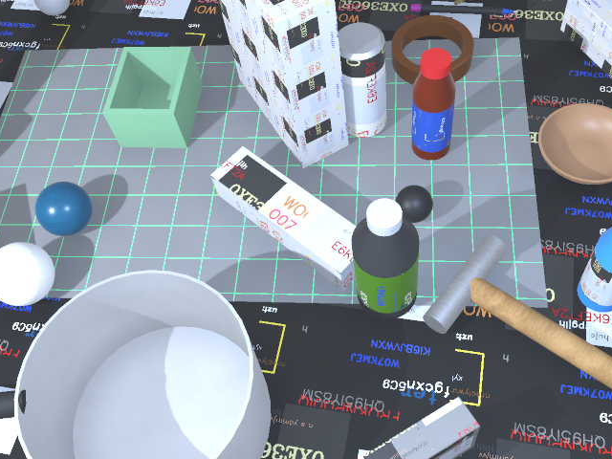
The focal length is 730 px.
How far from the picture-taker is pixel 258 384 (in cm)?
61.6

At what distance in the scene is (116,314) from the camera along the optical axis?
0.692 metres

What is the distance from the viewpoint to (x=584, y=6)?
0.835 m

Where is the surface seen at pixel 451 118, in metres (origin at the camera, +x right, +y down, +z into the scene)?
(0.155, -0.118, 0.771)

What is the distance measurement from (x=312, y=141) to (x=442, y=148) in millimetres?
144

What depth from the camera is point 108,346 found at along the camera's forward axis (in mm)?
720

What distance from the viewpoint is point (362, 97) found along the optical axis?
778 mm

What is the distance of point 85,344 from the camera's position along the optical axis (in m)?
0.690

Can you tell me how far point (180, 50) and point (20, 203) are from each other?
10.20 inches

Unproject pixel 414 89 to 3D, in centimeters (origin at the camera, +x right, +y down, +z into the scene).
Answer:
(11.1, -14.4, 74.4)

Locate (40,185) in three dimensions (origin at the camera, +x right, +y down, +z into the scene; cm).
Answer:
(-31.4, -5.3, 86.0)

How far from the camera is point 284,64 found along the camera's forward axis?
2.257 feet

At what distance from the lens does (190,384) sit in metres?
0.706

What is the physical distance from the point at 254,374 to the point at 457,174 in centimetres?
34.4

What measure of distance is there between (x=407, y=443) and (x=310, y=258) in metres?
0.225

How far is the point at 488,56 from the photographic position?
2.911 feet

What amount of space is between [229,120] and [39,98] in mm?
256
